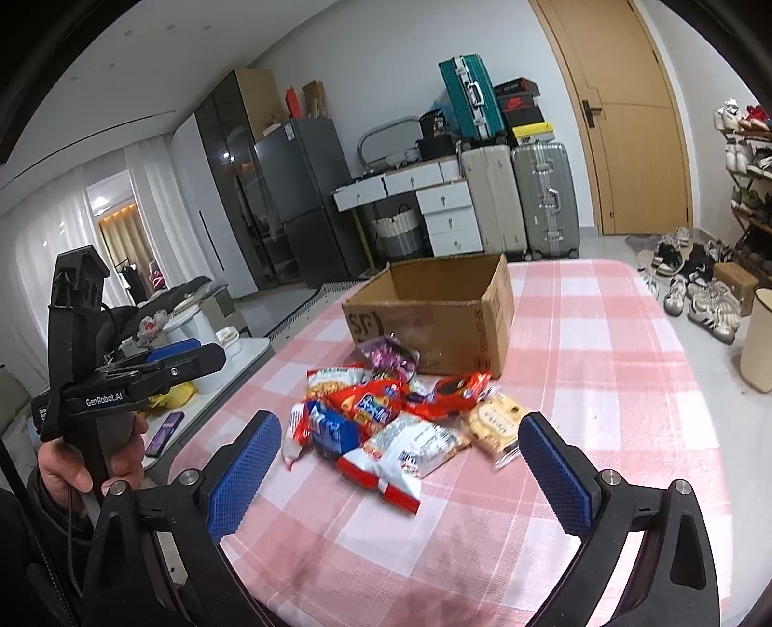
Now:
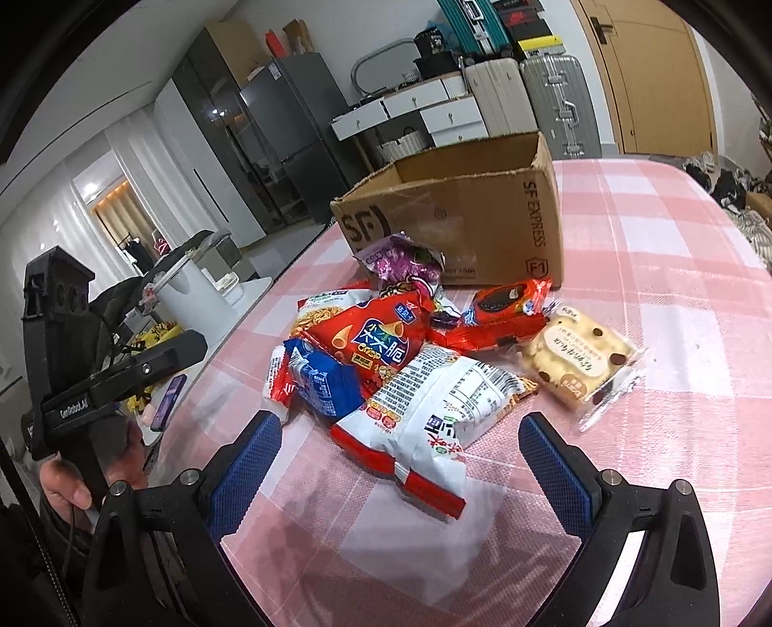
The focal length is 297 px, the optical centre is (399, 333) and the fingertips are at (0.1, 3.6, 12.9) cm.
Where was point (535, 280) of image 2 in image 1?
[479, 373]
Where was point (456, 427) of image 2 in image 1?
[416, 458]
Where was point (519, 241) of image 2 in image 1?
[470, 346]
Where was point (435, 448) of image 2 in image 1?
[403, 469]
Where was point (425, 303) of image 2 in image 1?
[403, 386]
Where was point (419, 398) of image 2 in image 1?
[396, 442]
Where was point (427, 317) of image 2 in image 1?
[404, 395]
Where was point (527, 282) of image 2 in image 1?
[472, 375]
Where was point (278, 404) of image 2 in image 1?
[295, 443]
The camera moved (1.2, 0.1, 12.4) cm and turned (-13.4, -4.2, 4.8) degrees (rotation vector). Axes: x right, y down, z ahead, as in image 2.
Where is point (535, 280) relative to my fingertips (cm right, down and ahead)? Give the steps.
In image 1: (479, 373)
Lens distortion: too large to triangulate
Depth: about 22.1 cm
Right of the camera: about 11.1 cm
Down from the camera: about -4.3 cm
Offset = (right, down, depth) - fingertips = (11.1, -4.3, 22.1) - (0.1, 3.6, 12.9) = (11.0, -7.9, 9.2) cm
Between the fingers? no
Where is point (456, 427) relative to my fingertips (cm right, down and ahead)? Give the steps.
In image 1: (416, 458)
Lens distortion: too large to triangulate
Depth: about 14.6 cm
Right of the camera: about 2.9 cm
Down from the camera: about 4.8 cm
Offset = (right, down, depth) - fingertips = (2.9, 4.8, 14.6) - (0.1, 3.6, 12.9) = (2.8, 1.2, 1.7) cm
Between the fingers? maybe
